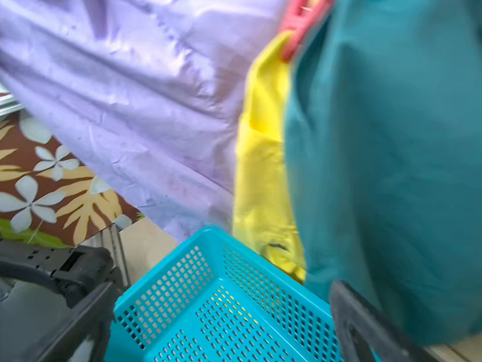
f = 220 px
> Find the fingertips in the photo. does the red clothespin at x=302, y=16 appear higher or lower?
higher
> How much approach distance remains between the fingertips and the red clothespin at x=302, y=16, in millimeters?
around 118 mm
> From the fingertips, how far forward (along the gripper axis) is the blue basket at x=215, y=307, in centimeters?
around 20 cm
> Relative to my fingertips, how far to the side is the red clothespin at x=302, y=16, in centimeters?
5 cm to the right
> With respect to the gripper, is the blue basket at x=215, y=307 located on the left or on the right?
left
